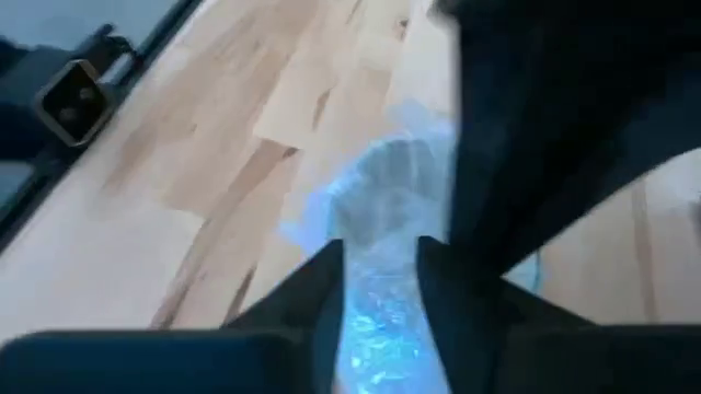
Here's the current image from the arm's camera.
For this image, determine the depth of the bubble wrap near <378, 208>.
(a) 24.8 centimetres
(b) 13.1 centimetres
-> a
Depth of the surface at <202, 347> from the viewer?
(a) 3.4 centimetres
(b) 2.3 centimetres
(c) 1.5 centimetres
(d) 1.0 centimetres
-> a
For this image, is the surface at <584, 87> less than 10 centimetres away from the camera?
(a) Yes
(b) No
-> a
